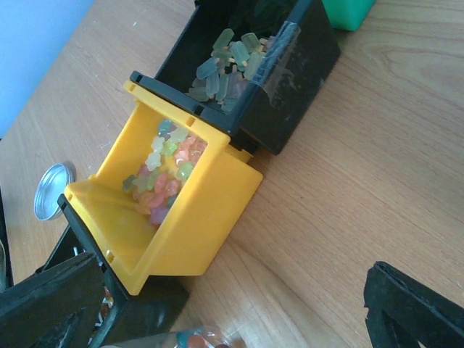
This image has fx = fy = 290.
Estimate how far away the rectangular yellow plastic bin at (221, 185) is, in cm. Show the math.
Physical size ≈ 11.8 cm
Edge pixels: (113, 269), (200, 120)
Size in the image = √((200 - 113)² + (269 - 120)²) = 173 px
Depth = focal length · physical size / size in the image = 290 · 11.8 / 173 = 19.8 cm
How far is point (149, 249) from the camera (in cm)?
18.3
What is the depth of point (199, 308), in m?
0.239
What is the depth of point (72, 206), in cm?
24.9
